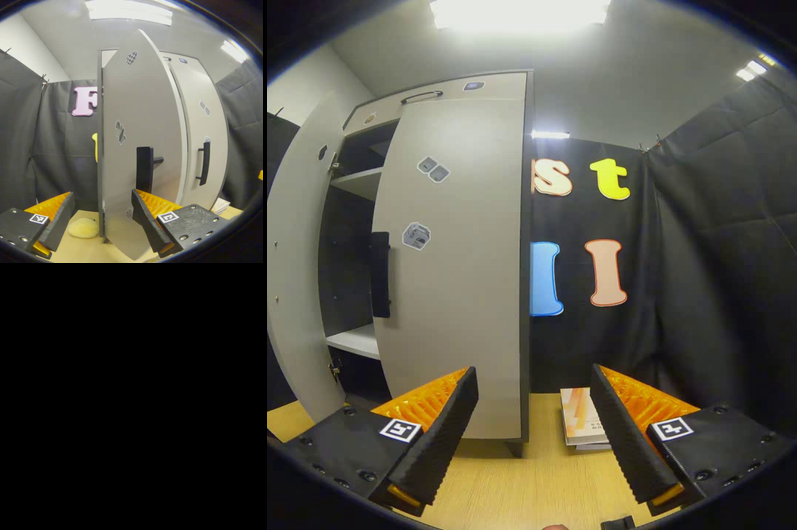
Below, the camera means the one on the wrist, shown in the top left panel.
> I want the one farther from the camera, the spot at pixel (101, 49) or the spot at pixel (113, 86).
The spot at pixel (101, 49)
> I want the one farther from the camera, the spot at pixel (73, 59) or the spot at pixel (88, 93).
The spot at pixel (73, 59)
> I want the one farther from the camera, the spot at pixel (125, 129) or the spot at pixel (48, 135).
The spot at pixel (48, 135)
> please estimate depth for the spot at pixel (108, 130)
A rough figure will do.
0.35 meters
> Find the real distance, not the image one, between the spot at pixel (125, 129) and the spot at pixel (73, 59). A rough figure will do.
2.84 meters
